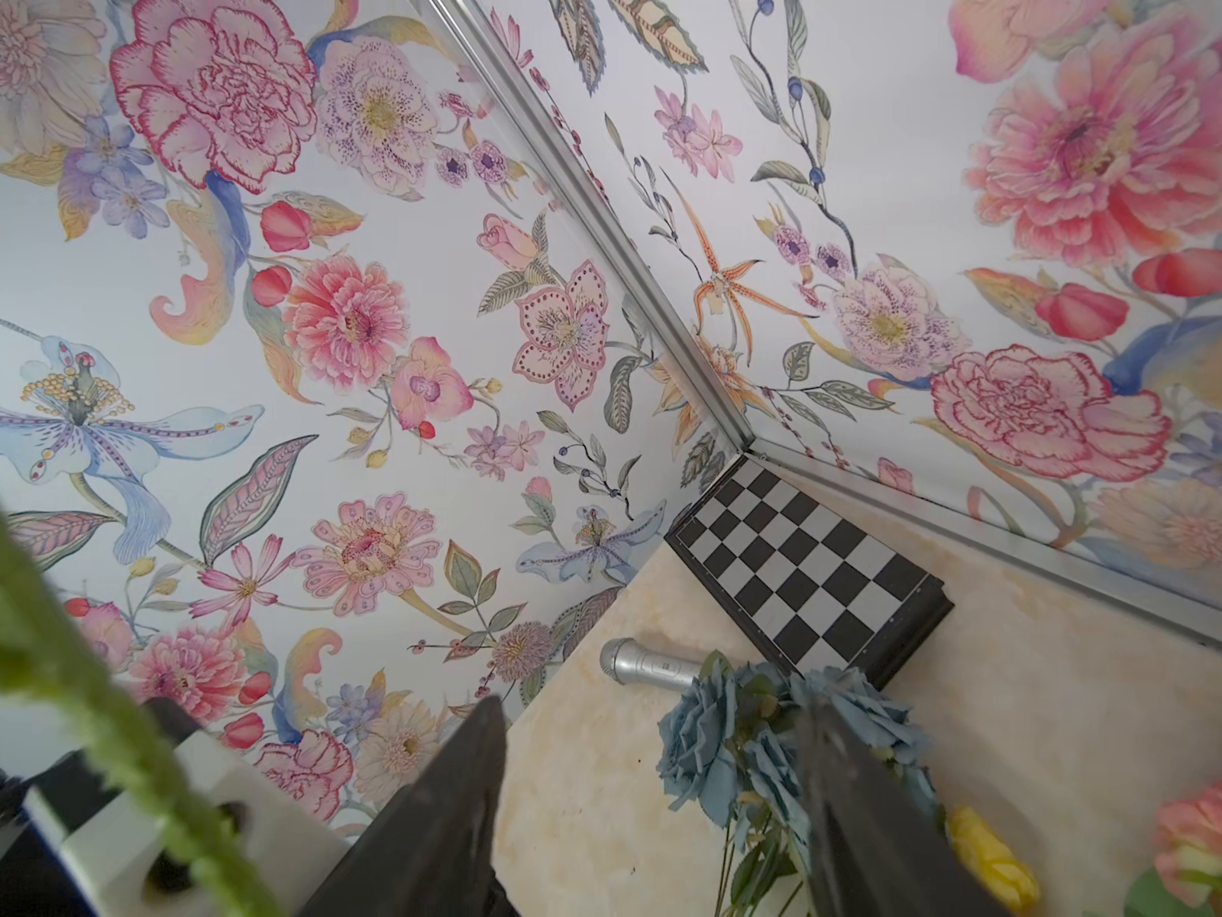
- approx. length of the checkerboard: 12 inches
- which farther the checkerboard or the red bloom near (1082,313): the checkerboard
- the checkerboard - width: 6 inches
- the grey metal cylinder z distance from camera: 24 inches
